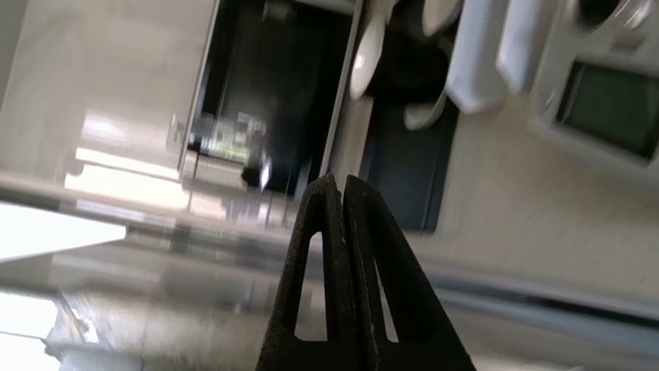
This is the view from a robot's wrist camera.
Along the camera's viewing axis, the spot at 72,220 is 67.3 centimeters out.
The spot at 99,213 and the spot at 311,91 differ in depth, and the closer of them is the spot at 99,213.
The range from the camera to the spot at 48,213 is 67.4 centimeters.
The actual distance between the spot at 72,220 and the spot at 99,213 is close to 3.8 centimeters.
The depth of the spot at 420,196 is 61.0 centimeters.
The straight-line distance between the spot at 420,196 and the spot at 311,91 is 46.8 centimeters.
